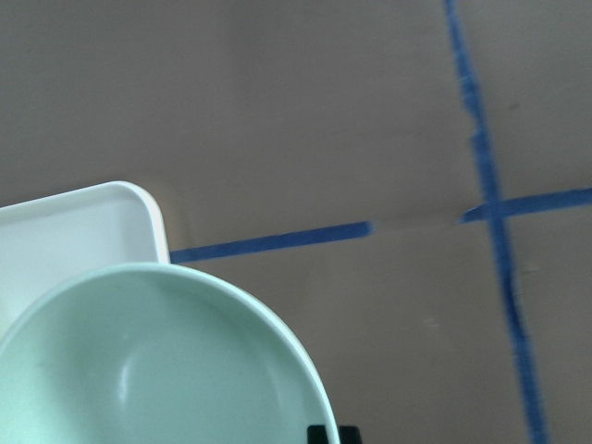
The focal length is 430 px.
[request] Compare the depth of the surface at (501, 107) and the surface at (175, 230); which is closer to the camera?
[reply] surface at (501, 107)
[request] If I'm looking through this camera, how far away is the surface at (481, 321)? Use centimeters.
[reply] 25.0
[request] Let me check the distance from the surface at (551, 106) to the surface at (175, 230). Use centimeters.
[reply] 25.2
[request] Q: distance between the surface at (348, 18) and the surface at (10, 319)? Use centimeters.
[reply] 35.3
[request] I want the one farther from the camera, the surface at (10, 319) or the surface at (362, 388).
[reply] surface at (10, 319)
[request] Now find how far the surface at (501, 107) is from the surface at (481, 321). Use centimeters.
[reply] 12.5
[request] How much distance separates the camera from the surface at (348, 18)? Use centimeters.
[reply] 27.2
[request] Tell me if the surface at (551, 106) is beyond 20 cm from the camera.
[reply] yes
